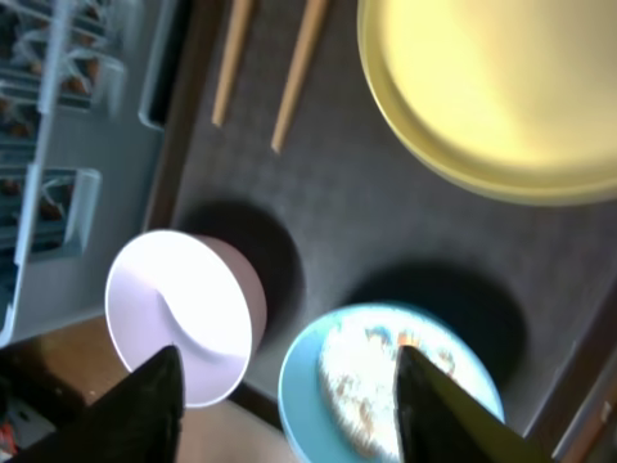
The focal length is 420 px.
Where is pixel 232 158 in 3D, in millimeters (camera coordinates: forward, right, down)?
(290, -54, -51)

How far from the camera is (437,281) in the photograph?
0.254 metres

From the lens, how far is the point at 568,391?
0.776 ft

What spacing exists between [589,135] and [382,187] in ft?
0.351

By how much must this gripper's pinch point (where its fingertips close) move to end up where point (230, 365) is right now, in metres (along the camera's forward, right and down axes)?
(0.204, -0.051, 0.063)

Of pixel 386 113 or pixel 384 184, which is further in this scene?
pixel 384 184

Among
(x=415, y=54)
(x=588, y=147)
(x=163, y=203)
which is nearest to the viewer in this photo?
(x=588, y=147)

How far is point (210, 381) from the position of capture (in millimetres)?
295

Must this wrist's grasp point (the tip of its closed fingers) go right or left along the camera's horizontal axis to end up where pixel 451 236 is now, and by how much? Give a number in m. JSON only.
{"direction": "right", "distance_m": 0.089}

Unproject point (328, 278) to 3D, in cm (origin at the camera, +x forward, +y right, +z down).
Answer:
(27.8, 1.3, 3.1)

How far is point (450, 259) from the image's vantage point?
0.819ft

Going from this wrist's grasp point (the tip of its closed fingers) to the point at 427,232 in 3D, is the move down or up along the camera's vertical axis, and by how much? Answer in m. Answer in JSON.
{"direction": "up", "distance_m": 0.034}

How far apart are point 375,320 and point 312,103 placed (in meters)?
0.142

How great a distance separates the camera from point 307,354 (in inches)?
10.45

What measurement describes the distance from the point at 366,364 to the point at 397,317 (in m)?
0.040

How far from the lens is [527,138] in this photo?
22.6 centimetres

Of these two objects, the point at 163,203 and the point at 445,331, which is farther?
the point at 163,203

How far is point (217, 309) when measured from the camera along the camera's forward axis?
30.4 centimetres

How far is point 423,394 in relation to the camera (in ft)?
0.260

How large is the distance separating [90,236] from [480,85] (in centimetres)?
26.0

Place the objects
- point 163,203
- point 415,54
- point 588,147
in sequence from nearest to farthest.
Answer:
1. point 588,147
2. point 415,54
3. point 163,203

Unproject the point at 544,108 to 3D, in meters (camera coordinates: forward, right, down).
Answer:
(0.222, 0.122, -0.064)

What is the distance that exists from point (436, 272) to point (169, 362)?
0.199 metres

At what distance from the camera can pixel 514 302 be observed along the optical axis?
24.1 centimetres

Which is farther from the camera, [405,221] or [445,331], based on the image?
[405,221]

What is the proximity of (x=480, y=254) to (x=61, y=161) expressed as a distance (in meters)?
0.249

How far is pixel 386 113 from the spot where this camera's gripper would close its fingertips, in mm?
178
